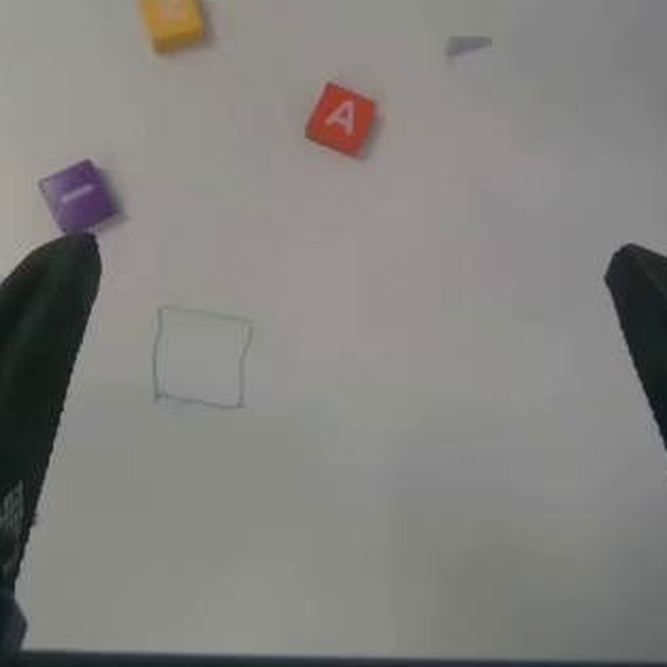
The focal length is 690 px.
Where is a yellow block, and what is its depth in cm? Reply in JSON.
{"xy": [169, 5], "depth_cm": 37.7}
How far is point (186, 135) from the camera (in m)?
0.385
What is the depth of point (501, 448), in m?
0.373
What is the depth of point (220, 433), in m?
0.366
